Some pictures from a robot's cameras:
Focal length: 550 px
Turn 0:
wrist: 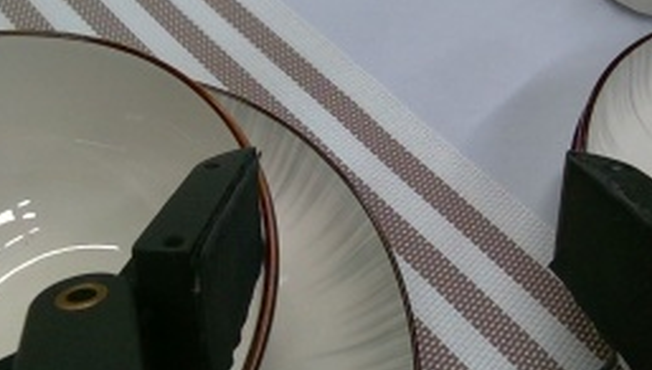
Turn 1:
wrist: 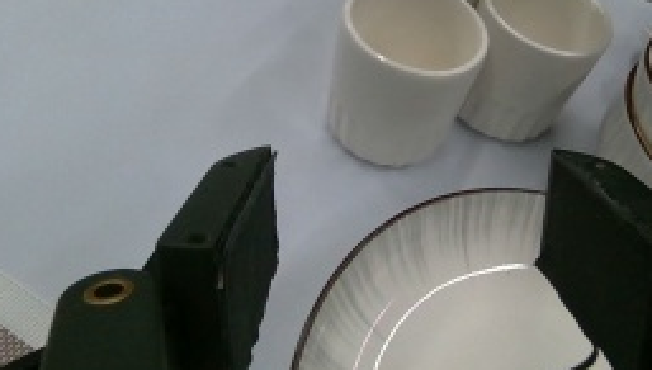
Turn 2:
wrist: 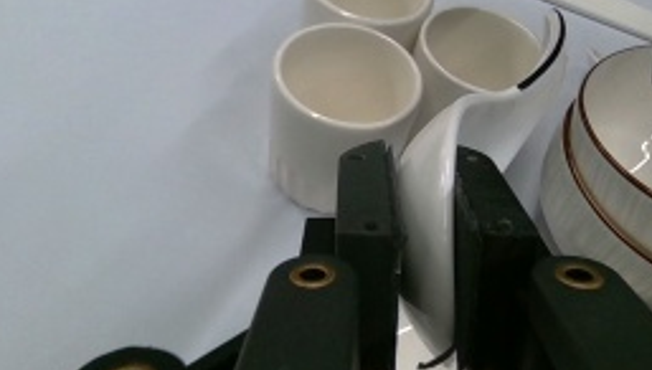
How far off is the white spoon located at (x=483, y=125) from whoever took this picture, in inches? Approximately 4.3 in
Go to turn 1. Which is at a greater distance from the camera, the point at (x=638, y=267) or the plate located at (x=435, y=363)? The plate located at (x=435, y=363)
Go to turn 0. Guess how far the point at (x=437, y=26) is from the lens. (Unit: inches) Approximately 9.6 in
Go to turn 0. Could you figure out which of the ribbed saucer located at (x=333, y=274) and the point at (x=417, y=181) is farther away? The point at (x=417, y=181)
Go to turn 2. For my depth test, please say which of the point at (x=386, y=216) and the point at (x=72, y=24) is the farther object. The point at (x=72, y=24)
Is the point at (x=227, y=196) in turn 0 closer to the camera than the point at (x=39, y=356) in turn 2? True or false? True
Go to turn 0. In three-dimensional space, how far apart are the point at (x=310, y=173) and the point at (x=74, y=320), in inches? Approximately 4.2 in
